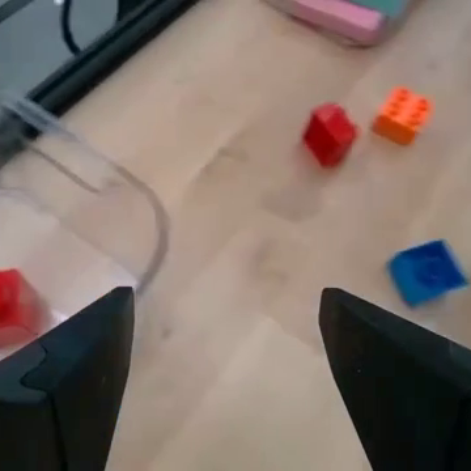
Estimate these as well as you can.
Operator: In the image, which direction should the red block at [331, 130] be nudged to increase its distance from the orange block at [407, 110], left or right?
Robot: left
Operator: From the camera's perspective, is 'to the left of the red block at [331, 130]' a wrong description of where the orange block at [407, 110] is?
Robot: yes
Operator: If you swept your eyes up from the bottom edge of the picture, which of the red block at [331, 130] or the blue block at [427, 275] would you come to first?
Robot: the blue block
